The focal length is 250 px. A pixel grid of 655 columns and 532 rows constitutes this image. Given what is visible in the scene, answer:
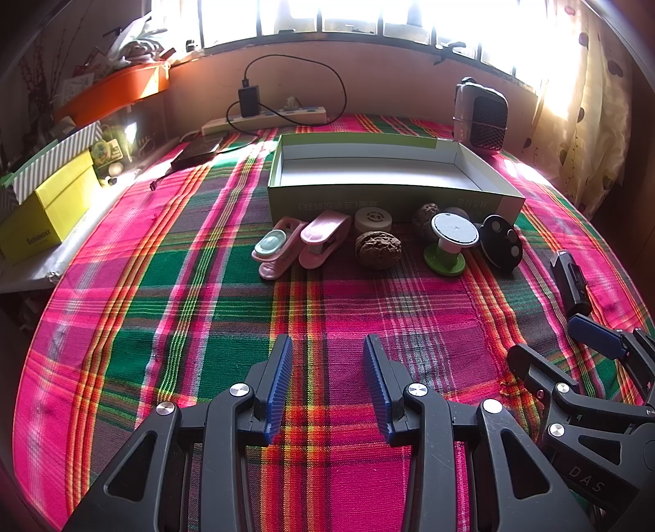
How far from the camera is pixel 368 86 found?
461 mm

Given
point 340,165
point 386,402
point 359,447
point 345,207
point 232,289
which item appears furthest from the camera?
point 340,165

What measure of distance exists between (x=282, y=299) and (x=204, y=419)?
0.298 ft

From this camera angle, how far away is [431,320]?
0.449 feet

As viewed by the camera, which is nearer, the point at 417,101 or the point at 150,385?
the point at 150,385

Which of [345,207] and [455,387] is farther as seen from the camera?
[345,207]

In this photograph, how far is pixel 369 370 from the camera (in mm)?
100

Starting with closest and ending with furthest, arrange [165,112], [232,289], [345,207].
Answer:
[232,289] → [345,207] → [165,112]

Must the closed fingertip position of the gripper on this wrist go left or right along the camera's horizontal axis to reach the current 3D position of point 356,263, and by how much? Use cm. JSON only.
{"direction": "right", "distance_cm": 1.9}

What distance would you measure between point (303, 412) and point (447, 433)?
6.8 cm

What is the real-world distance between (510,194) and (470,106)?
0.216 metres

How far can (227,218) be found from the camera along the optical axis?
0.206m

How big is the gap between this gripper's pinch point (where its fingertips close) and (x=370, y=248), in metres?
0.061

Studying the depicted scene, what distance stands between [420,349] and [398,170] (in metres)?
0.221

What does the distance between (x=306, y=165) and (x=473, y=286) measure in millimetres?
220

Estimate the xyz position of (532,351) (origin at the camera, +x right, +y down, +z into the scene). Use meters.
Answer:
(0.109, 0.039, 0.097)

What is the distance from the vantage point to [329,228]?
0.155 metres

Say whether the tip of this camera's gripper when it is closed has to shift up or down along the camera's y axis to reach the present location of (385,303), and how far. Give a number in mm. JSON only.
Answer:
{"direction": "up", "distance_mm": 20}

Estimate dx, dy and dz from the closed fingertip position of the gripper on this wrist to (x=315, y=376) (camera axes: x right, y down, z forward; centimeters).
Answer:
(-0.6, 1.3, -1.4)

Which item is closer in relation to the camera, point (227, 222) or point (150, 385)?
point (150, 385)

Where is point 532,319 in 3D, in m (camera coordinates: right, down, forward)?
(0.144, 0.029, 0.132)

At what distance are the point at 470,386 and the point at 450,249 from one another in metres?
0.086

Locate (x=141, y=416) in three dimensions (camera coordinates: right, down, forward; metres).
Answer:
(-0.100, 0.074, 0.093)

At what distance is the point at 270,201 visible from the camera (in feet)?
0.567

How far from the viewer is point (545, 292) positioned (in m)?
0.148

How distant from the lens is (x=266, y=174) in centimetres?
26.2

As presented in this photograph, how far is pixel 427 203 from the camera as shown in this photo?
0.184m
